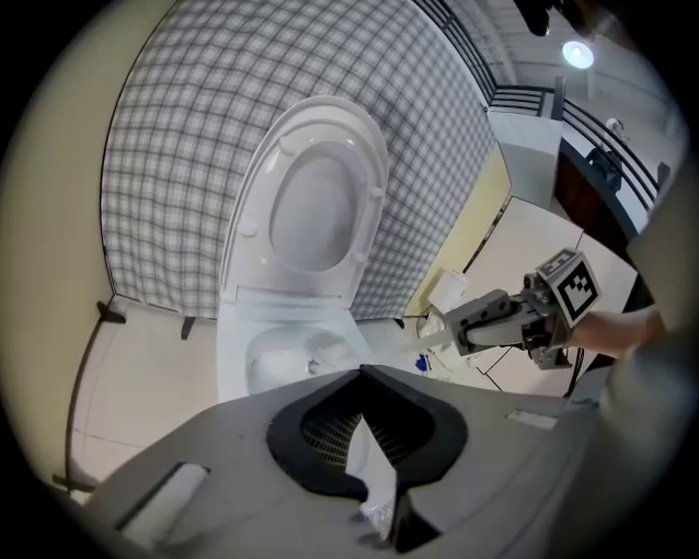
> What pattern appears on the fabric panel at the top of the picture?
The fabric panel bears a plaid pattern of dark lines on a pale background.
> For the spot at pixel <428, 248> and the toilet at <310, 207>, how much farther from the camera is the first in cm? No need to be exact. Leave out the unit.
67
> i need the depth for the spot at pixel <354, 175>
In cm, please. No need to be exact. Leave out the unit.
41
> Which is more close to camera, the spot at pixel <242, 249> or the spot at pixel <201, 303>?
spot at pixel <242, 249>
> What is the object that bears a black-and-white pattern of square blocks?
It is a fiducial marker cube mounted on a hand-held gripper device.
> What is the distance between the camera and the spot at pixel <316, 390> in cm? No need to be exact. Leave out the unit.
7
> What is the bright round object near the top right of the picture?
A ceiling light.
